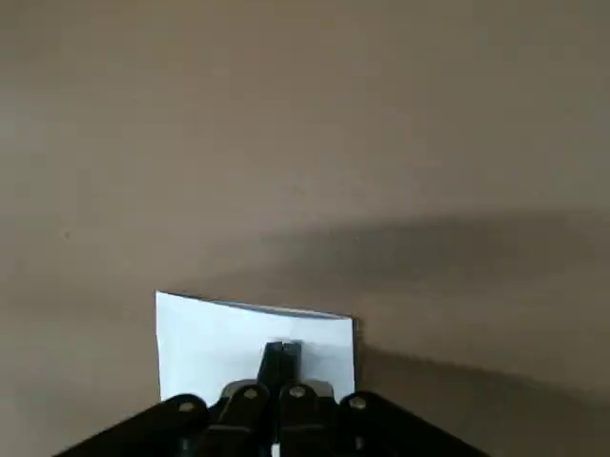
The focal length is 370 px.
Is it the point at 55,239 or the sheet @ 210,343 that's farther from the camera?
point at 55,239
Depth of the point at 373,301 from the viewer, in cm? A rough figure will do.
15
Which is farther out, the point at 296,175 or the point at 409,106?
point at 296,175
What's the camera depth reading for the point at 380,144, in cm? A rough figure will do.
15
Along the viewing direction, how far away is the point at 310,339, in cm? A rough figure will do.
17
Looking at this photo, what's the depth of the point at 152,112, in cm? A rough figure will do.
24
dist the sheet @ 210,343 to the point at 409,106, in cm? A rough figure will do.
16
